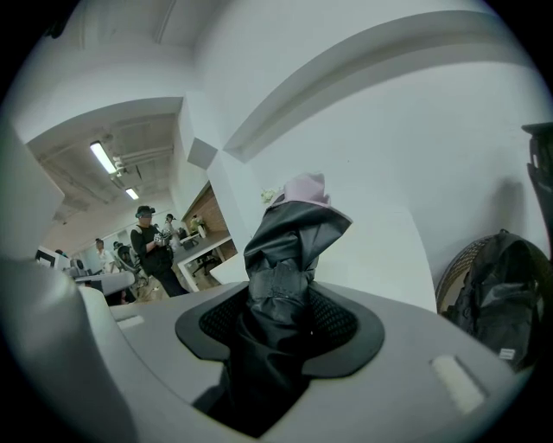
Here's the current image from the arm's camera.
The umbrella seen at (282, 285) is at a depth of 0.09 meters.
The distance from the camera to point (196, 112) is 0.76 meters.
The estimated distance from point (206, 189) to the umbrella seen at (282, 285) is 2.06 meters.
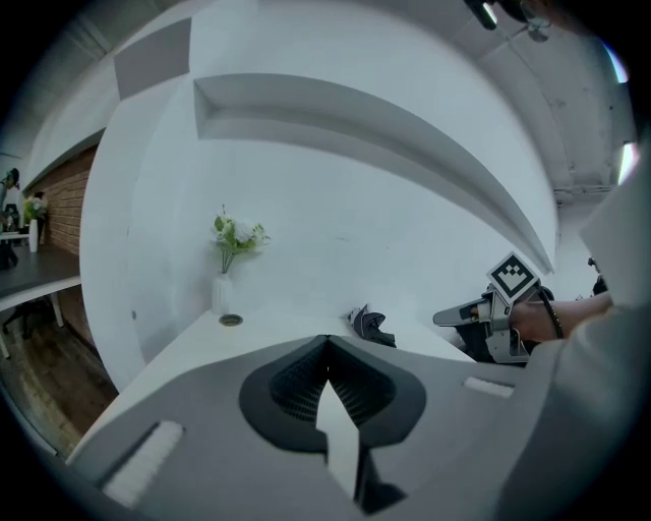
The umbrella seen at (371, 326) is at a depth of 0.40 meters.
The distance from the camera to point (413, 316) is 0.60 meters.
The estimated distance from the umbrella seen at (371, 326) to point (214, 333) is 0.41 meters.
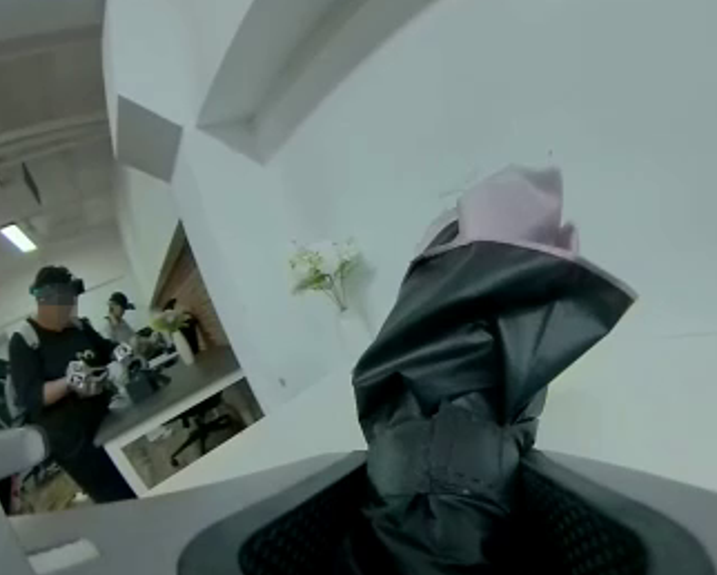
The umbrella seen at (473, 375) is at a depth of 0.09 meters.
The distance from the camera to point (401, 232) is 0.62 meters.
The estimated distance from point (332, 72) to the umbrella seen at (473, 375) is 0.70 meters.
